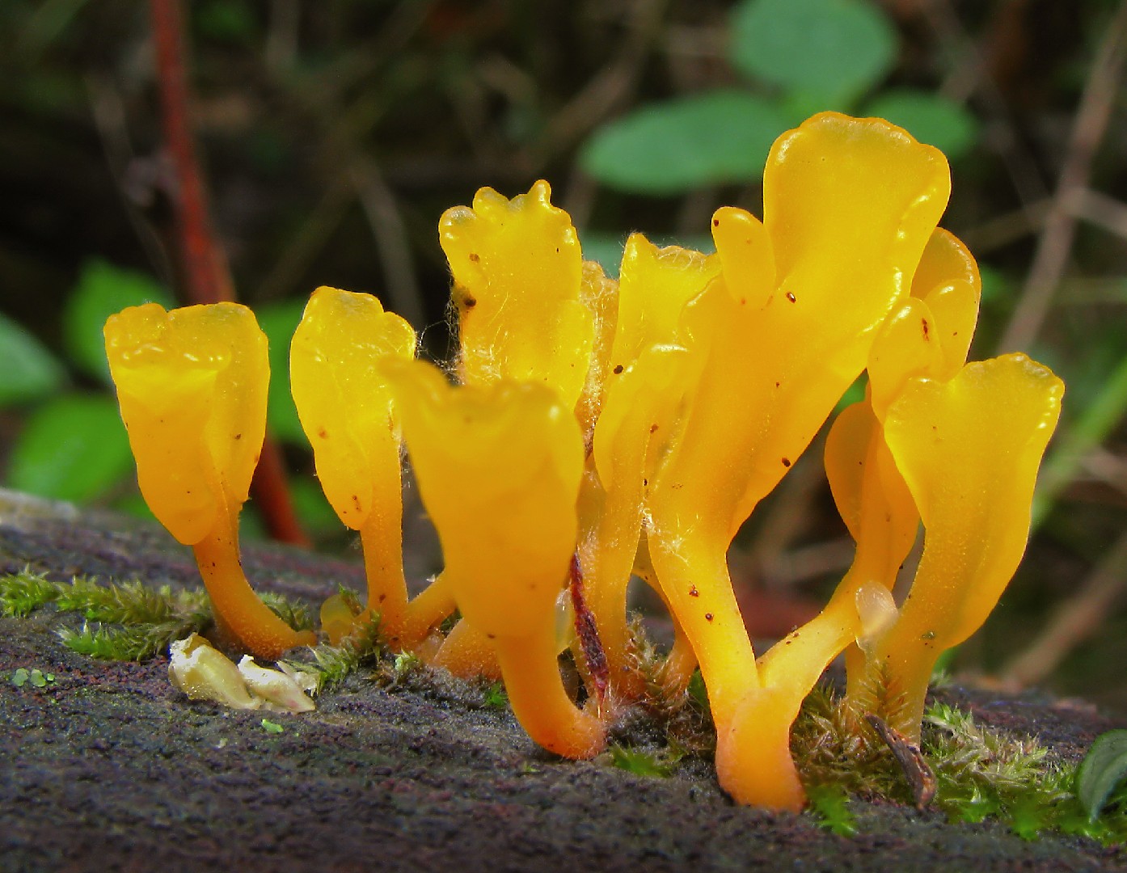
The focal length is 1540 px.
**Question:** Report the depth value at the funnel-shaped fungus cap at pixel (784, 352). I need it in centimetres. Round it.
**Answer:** ~4 centimeters

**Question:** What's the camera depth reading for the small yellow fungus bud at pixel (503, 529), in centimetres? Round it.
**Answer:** ~3 centimeters

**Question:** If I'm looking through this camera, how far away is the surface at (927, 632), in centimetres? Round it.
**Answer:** ~4 centimeters

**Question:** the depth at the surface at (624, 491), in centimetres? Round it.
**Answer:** ~4 centimeters

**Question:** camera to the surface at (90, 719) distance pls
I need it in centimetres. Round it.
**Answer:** ~4 centimeters

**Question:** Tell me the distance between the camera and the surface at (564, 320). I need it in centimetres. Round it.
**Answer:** ~4 centimeters

